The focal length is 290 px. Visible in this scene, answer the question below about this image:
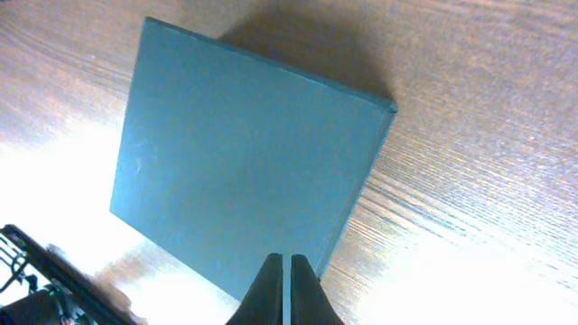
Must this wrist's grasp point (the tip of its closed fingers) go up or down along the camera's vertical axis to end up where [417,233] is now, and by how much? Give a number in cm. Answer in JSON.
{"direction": "down", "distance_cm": 2.7}

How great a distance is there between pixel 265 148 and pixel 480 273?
20.2 cm

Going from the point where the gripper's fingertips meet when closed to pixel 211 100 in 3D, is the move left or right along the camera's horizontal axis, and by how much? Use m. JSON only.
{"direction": "left", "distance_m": 0.055}

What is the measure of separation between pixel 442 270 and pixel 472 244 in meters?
0.034

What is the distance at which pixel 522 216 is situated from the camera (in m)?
0.220

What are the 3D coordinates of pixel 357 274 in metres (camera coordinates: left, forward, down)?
(-0.068, 0.279, 0.108)

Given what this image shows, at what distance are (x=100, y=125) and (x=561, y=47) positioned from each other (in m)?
0.486

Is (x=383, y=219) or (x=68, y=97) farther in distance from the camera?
(x=68, y=97)

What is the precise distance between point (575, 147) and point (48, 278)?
65.8cm

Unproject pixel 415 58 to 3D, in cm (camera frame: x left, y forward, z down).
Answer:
(-10.5, 23.5, -8.3)

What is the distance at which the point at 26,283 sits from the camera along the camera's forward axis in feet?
1.579

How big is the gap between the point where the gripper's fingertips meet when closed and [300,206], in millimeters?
106

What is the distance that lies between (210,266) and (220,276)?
0.46 inches

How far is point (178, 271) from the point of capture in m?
0.374

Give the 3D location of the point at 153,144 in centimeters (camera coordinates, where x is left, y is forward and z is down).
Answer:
(11.2, 24.6, -1.4)

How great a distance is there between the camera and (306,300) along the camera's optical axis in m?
0.063

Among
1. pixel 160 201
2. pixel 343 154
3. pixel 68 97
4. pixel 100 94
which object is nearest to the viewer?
pixel 343 154

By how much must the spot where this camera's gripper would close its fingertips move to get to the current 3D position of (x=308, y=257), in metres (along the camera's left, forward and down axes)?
(-0.016, 0.109, 0.032)

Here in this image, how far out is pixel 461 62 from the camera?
22.3 cm

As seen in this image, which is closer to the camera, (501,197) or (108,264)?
(501,197)

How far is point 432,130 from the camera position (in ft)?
0.779

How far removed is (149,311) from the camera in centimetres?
40.8

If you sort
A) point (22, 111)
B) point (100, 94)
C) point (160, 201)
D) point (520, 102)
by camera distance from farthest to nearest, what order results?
point (22, 111) → point (100, 94) → point (160, 201) → point (520, 102)

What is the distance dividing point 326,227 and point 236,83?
0.389 feet

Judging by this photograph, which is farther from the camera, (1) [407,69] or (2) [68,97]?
(2) [68,97]

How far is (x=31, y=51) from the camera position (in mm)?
439

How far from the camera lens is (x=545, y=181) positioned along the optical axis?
0.696 ft
